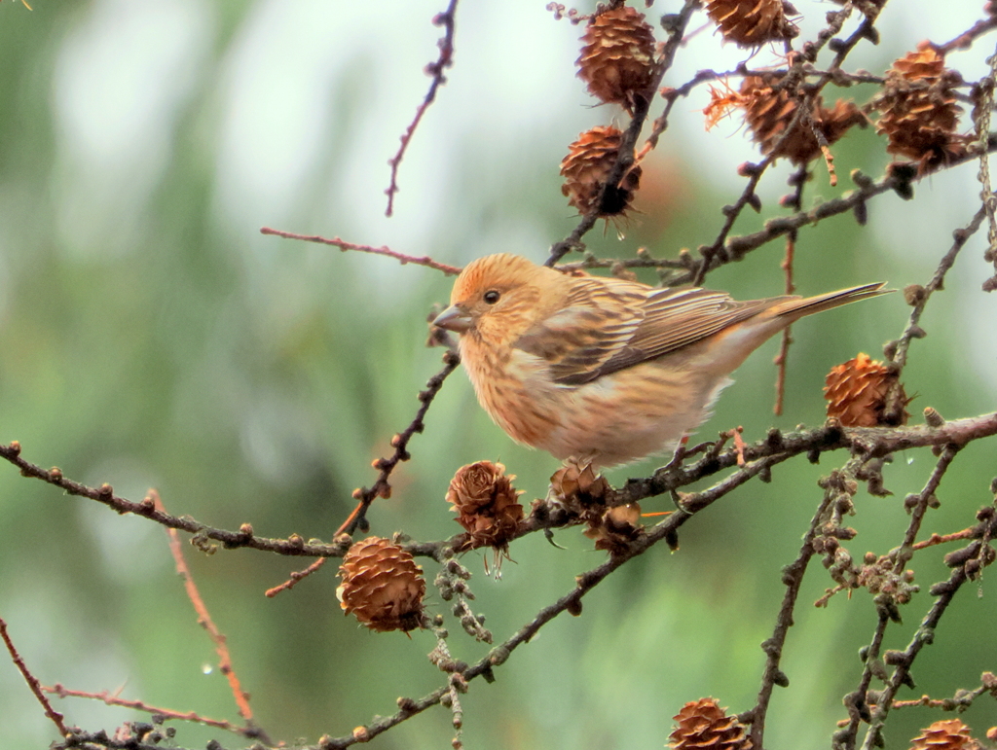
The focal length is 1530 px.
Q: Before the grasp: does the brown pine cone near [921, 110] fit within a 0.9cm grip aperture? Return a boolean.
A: false
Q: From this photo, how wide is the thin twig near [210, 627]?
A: 0.3cm
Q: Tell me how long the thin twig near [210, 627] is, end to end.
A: 8.0cm
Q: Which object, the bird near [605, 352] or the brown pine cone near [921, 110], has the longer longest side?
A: the bird
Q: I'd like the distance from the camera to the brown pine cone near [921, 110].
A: 42.6cm
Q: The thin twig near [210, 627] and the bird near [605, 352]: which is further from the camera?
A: the bird
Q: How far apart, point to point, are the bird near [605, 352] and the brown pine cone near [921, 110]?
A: 16.8cm
